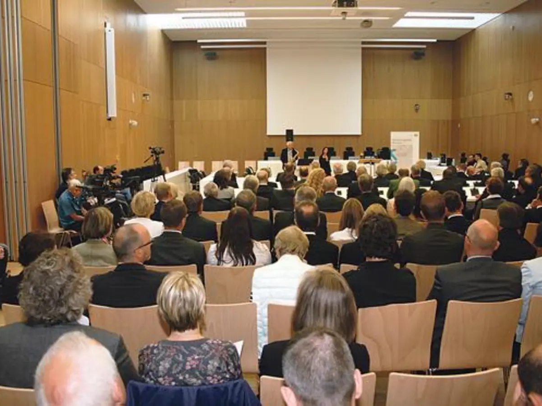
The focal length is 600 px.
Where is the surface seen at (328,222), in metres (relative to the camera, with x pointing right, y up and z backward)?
(0.63, -0.21, -6.61)

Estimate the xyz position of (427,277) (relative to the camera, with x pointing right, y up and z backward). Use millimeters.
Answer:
(1042, -499, -4022)

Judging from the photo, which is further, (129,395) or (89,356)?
(129,395)

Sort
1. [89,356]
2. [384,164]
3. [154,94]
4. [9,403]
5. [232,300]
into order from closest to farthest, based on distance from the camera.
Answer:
[89,356], [9,403], [232,300], [384,164], [154,94]

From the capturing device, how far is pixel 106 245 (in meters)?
4.34

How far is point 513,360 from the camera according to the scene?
3630 mm

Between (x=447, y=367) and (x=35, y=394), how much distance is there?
2.30 meters

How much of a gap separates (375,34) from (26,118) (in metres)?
12.8

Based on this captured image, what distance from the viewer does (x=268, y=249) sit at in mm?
4641

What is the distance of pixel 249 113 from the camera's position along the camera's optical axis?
20024 millimetres

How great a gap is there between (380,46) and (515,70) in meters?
5.42

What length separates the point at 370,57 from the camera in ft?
65.8

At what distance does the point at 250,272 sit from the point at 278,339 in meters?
0.78

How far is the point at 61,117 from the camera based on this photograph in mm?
9692

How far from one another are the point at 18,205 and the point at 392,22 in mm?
12033

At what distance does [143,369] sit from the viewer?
2299 millimetres

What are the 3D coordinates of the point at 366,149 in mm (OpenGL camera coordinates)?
(2997, 1686, -18790)

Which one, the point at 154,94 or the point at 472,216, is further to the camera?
the point at 154,94

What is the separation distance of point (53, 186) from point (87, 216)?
18.3 ft

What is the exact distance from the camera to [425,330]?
3147 millimetres

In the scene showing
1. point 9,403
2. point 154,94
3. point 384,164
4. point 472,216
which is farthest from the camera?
point 154,94

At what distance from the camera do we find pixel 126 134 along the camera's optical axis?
1393 centimetres
